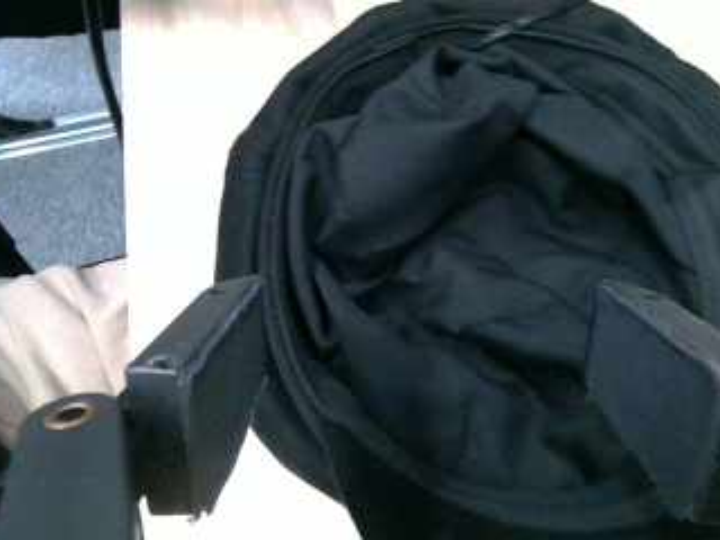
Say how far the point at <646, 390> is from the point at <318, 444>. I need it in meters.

Close to 0.112 m.

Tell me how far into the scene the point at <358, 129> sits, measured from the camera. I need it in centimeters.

Somewhere near 17.6 cm.

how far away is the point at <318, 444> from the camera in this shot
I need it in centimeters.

Looks like 16.4 cm.

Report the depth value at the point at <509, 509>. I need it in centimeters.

15.1 cm.

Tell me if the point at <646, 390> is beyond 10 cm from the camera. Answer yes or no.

No

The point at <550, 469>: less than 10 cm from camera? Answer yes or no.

No

